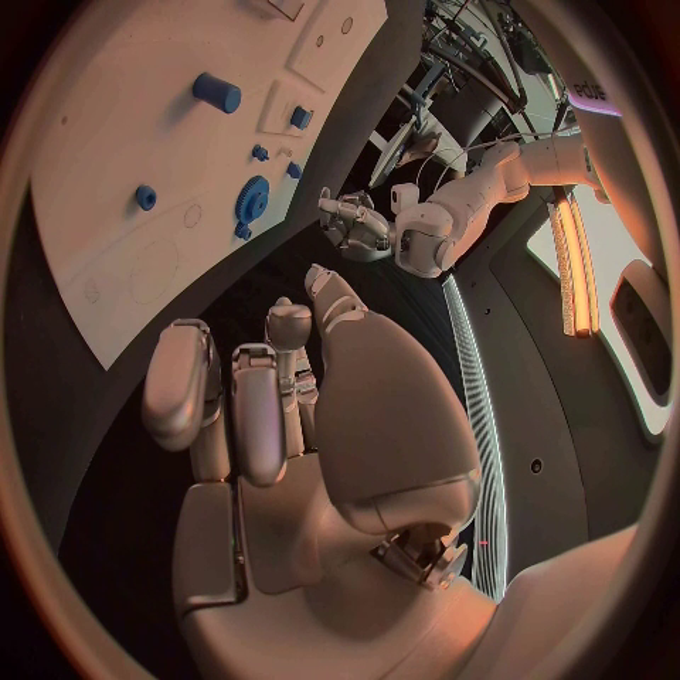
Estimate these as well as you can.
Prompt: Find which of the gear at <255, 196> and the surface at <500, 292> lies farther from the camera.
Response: surface at <500, 292>

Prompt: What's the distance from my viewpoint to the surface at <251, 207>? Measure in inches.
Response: 8.9

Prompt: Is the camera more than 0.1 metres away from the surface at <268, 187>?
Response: Yes

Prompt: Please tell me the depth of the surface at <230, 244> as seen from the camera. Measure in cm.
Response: 26.1

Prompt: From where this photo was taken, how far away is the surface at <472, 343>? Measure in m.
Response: 1.794

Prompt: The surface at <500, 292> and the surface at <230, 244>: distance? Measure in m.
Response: 2.585

